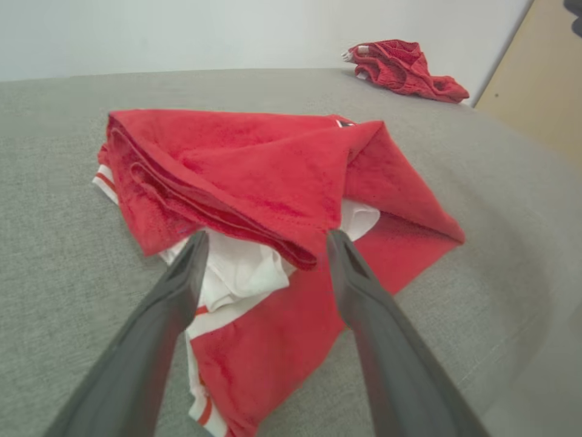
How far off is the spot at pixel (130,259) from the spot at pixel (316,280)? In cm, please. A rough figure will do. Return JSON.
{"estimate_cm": 10}
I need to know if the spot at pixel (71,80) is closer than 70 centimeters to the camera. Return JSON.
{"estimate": true}
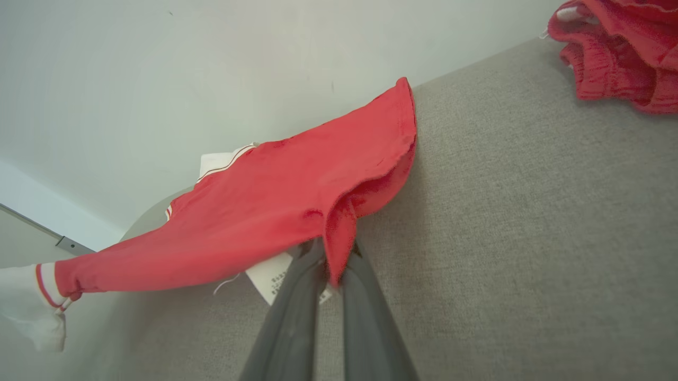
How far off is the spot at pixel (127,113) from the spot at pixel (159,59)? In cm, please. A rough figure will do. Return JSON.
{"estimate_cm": 20}
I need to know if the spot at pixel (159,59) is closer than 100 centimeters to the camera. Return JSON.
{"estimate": true}
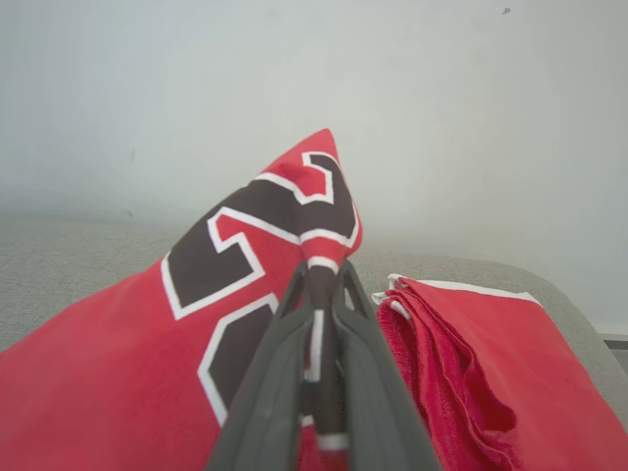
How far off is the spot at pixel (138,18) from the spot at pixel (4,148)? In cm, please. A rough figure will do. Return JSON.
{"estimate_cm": 25}
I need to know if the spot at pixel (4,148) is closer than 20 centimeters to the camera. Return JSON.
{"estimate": false}
